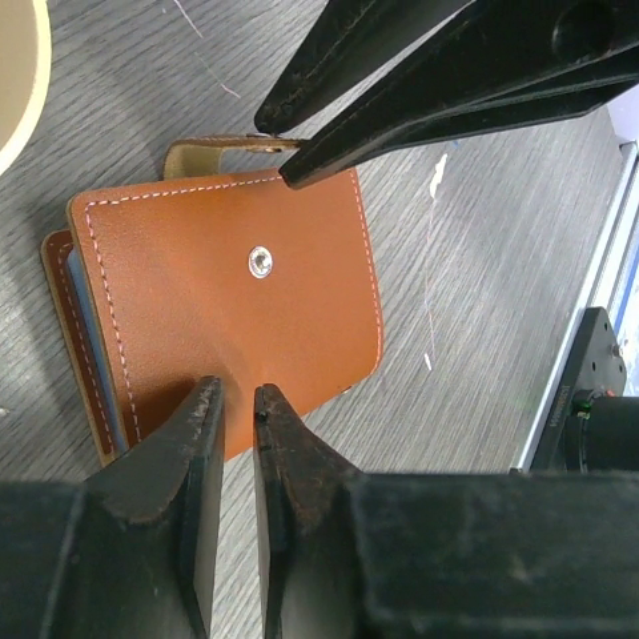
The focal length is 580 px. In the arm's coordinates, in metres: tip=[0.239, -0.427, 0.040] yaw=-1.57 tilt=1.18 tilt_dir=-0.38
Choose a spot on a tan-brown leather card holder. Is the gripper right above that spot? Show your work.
Tan-brown leather card holder: pixel (226, 269)
Spot straight below the gripper: (180, 394)
Gap right in the image ≈ -0.003 m
Gap up in the image ≈ 0.032 m
Image right, in the arm's axes = (cos(yaw), sin(yaw)) = (cos(-1.57), sin(-1.57)) = (0.001, -1.000)
Image up, in the arm's axes = (-sin(yaw), cos(yaw)) = (1.000, 0.001)
Move = gap right * image right + gap up * image up = -0.003 * (0.001, -1.000) + 0.032 * (1.000, 0.001) = (0.032, 0.003) m
Goal = tip + move = (0.239, -0.427) + (0.032, 0.003) = (0.271, -0.424) m
Distance to move = sqrt(0.032^2 + 0.003^2) = 0.032 m
Lined up (within 0.02 m)? 0.032 >= 0.02, so no
